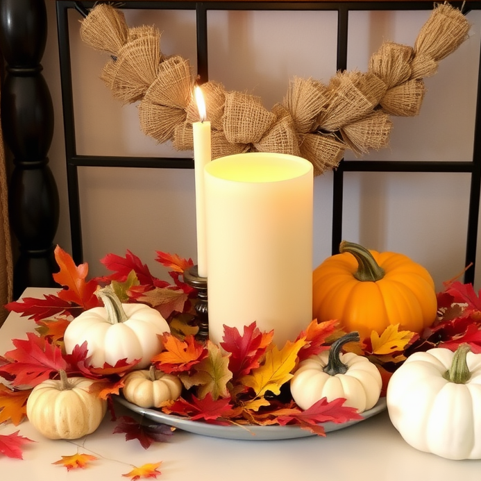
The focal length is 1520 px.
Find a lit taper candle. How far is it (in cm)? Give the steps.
Location: (198, 175)
Edge pixels: (198, 85), (202, 277)
Apparent size = √((202 - 198)² + (277 - 85)²) = 192 px
Physical size ≈ 16.6 cm
Distance = focal length × physical size / apparent size = 1520 × 16.6 / 192 = 131.4 cm
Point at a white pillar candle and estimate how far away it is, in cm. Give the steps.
Location: (261, 243)
Edge pixels: (259, 154), (279, 346)
Apparent size = √((279 - 259)² + (346 - 154)²) = 193 px
Physical size ≈ 16.2 cm
Distance = focal length × physical size / apparent size = 1520 × 16.2 / 193 = 127.6 cm
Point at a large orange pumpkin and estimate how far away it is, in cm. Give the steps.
Location: (373, 291)
Edge pixels: (313, 282), (436, 300)
Apparent size = √((436 - 313)² + (300 - 282)²) = 124 px
Physical size ≈ 11.0 cm
Distance = focal length × physical size / apparent size = 1520 × 11.0 / 124 = 134.8 cm
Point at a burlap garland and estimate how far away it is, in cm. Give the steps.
Location: (301, 105)
Edge pixels: (109, 87), (422, 96)
Apparent size = √((422 - 109)² + (96 - 87)²) = 313 px
Physical size ≈ 30.5 cm
Distance = focal length × physical size / apparent size = 1520 × 30.5 / 313 = 148.1 cm
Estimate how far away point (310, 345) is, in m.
1.266
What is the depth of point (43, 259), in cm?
161.5
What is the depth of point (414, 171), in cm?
158.1
